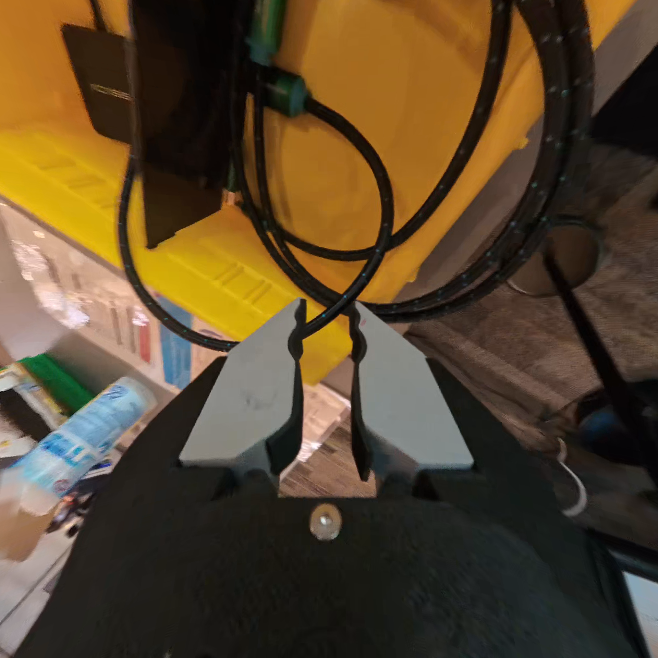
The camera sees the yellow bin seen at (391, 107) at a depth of 15.1 centimetres.
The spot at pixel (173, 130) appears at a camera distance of 14.5 centimetres.
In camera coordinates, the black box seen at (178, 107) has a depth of 14.0 centimetres.
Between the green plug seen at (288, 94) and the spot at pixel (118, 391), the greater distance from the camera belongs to the spot at pixel (118, 391).
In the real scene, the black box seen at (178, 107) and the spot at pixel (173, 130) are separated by 1.1 centimetres, point to point.
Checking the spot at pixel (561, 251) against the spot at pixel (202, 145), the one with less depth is the spot at pixel (202, 145).
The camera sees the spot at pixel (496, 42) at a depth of 10.0 centimetres.
